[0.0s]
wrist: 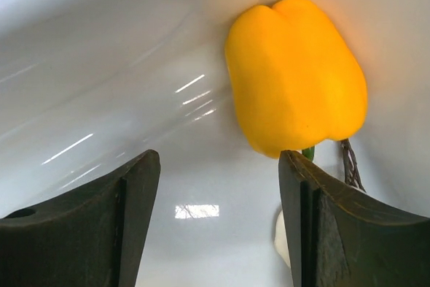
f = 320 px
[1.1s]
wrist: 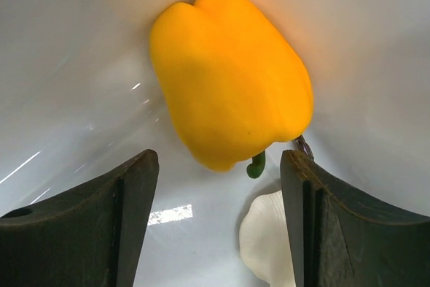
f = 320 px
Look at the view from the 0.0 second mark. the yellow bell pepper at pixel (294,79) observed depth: 6.4in
